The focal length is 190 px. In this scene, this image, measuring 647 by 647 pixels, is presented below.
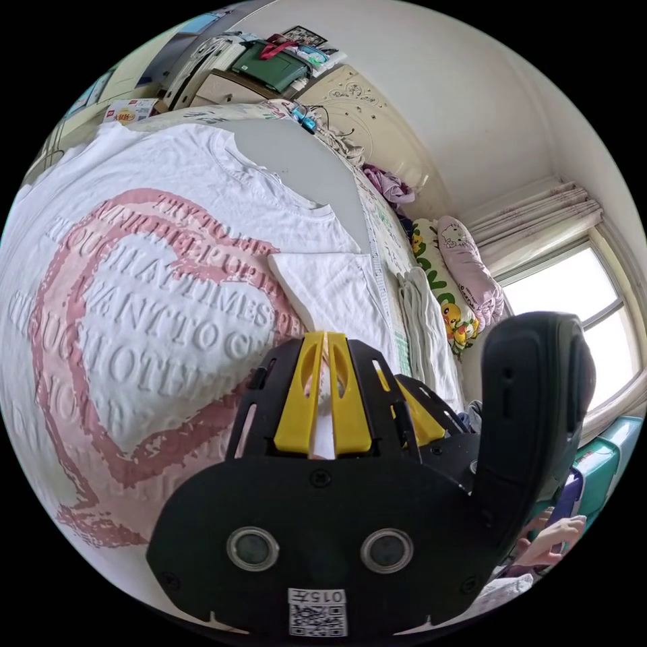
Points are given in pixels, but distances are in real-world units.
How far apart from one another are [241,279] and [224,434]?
108 millimetres

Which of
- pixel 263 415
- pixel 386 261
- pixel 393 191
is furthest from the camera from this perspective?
pixel 393 191

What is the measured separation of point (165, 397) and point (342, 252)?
275 mm

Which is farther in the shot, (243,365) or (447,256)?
(447,256)

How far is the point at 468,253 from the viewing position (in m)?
0.878

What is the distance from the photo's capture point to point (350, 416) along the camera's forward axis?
70 mm

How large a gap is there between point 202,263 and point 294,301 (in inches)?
3.24

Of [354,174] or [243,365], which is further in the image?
[354,174]

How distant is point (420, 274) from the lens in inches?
17.60

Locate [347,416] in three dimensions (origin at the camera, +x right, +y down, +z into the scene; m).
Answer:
(0.009, 0.034, 0.070)

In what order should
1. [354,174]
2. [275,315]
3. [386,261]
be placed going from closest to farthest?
[275,315]
[386,261]
[354,174]

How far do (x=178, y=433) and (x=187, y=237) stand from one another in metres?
0.130

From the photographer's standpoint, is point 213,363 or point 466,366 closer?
point 213,363

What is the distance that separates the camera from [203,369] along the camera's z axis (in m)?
0.094

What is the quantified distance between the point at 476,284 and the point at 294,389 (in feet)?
3.630

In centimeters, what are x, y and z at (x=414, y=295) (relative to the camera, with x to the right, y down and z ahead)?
(22.7, -8.6, 44.4)

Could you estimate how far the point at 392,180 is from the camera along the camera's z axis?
45.92 inches

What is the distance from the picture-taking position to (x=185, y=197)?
0.112m

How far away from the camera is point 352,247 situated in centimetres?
31.6

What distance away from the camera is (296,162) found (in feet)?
1.021

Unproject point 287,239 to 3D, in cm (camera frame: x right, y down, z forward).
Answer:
(-4.2, -9.9, 19.3)

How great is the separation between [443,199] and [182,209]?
84.56 inches

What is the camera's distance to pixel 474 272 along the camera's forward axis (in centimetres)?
81.1
